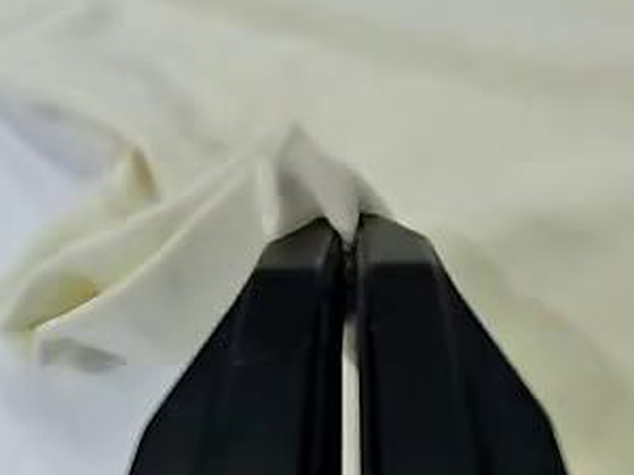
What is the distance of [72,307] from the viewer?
0.567 feet

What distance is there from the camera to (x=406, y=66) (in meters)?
0.20

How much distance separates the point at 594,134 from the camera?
0.16m

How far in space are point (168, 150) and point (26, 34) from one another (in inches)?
3.73

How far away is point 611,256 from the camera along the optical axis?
141 mm

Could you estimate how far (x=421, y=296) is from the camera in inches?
2.84

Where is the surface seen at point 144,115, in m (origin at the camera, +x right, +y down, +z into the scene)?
(-0.054, -0.039, 0.210)

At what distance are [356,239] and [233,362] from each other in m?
0.03

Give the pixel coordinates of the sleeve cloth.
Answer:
[296, 182]

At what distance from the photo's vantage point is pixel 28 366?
184 millimetres

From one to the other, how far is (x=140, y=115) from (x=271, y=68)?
0.04 metres

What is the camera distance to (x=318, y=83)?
204mm

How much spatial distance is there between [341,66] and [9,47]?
0.414 feet

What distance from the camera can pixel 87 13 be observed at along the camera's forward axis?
0.820 ft

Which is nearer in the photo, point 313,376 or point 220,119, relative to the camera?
point 313,376

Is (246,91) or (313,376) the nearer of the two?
(313,376)

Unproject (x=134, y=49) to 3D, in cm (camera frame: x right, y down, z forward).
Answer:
(-6.3, -6.6, 23.3)
